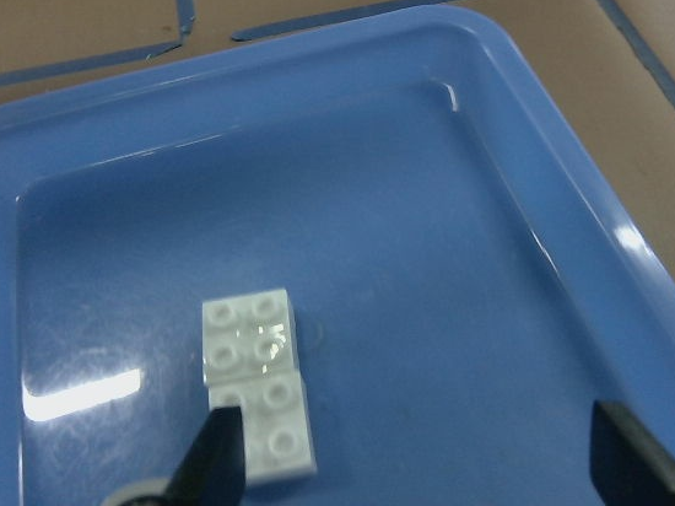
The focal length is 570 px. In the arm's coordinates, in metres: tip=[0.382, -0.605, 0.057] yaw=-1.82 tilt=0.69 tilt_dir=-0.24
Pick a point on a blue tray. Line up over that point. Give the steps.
Blue tray: pixel (384, 167)
Going straight down, the gripper lands at: (408, 458)
Offset right in the picture: about -0.006 m
Offset up in the picture: about 0.129 m
Picture right, in the arm's axes = (cos(yaw), sin(yaw)) = (cos(-1.82), sin(-1.82)) = (-0.247, -0.969)
Picture up, in the arm's axes = (-sin(yaw), cos(yaw)) = (0.969, -0.247)
Move = offset right * picture right + offset up * picture up = -0.006 * (-0.247, -0.969) + 0.129 * (0.969, -0.247) = (0.126, -0.026) m
Goal = tip + move = (0.382, -0.605) + (0.126, -0.026) = (0.508, -0.631) m
Distance to move = sqrt(0.126^2 + (-0.026)^2) = 0.129 m
Lined up before the move (within 0.02 m)? 0.129 >= 0.02, so no
